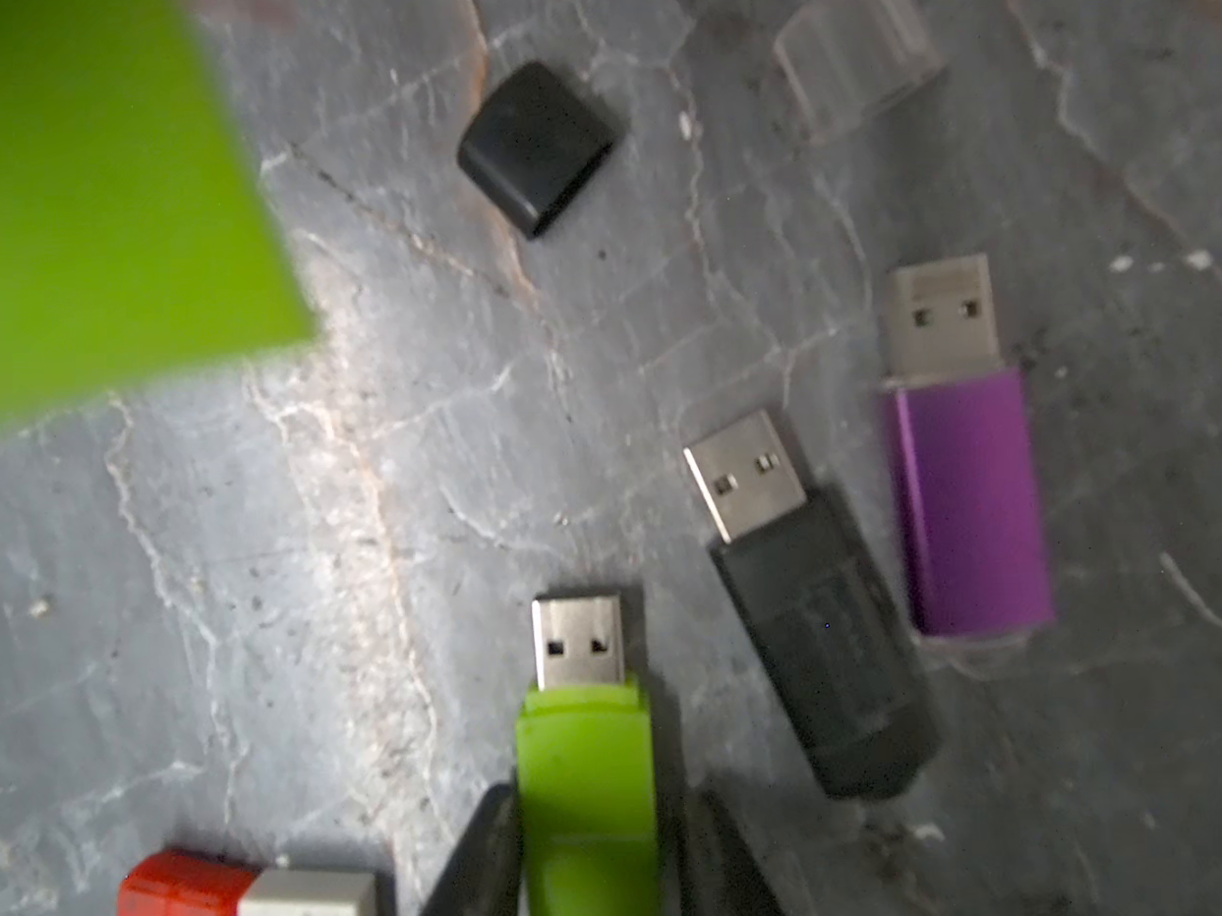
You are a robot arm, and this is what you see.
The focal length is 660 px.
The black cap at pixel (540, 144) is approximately 16 mm in width.
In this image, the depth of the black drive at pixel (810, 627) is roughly 86 mm.
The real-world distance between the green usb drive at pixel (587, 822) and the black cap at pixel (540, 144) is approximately 83 mm.
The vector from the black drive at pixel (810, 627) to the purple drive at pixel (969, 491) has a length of 26 mm.
